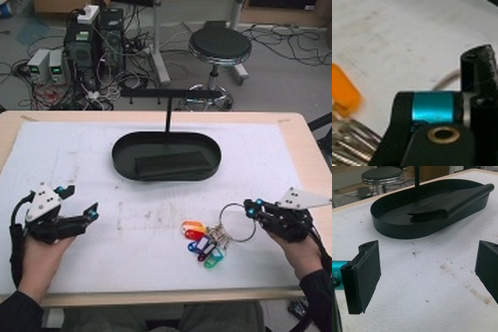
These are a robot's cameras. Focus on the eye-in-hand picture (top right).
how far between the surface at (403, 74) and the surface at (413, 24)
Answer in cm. Straight line: 5.0 centimeters.
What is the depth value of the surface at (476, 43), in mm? About 242 millimeters from the camera.
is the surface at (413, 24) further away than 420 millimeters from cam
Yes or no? No.
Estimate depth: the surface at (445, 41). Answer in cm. 24.6 centimeters from the camera.
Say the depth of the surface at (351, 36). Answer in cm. It's 25.5 centimeters away.
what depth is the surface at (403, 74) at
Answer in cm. Estimated at 22.6 centimeters.
